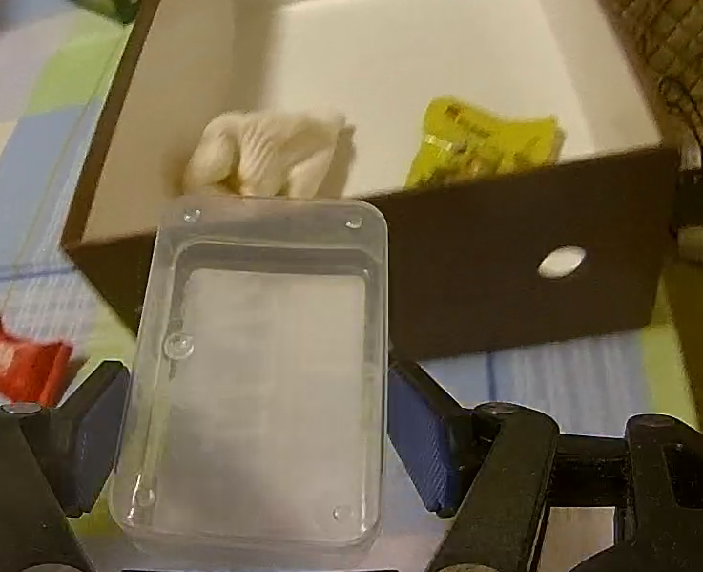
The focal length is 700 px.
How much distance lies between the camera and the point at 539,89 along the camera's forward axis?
436mm

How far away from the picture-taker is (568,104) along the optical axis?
0.421 m

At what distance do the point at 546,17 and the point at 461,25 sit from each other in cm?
6.3

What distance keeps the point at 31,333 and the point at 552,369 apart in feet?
0.991

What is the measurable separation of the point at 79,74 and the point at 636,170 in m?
0.494

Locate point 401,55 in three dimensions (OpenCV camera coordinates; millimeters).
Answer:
(37, -160, 486)

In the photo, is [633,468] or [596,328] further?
[596,328]

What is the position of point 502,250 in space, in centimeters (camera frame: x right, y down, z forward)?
(5.9, -1.3, 27.7)

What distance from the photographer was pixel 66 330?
40.6 cm

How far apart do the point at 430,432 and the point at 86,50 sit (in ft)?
1.956

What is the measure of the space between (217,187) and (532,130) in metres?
0.185

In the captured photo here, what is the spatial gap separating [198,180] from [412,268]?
0.158 m

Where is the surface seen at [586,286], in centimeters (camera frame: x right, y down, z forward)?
(10.1, 0.2, 29.8)

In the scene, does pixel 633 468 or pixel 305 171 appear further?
pixel 305 171

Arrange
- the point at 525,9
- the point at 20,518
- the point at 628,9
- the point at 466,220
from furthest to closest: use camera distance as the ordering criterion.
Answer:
1. the point at 628,9
2. the point at 525,9
3. the point at 466,220
4. the point at 20,518

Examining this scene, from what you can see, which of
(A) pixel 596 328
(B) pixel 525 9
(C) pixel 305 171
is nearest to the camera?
(A) pixel 596 328

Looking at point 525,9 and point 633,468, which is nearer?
point 633,468

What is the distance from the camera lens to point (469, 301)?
0.998ft

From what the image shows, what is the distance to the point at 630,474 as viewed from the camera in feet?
0.265

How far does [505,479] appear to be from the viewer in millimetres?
81

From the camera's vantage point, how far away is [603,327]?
324 mm

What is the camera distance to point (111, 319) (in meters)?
0.406

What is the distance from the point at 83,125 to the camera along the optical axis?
20.63 inches
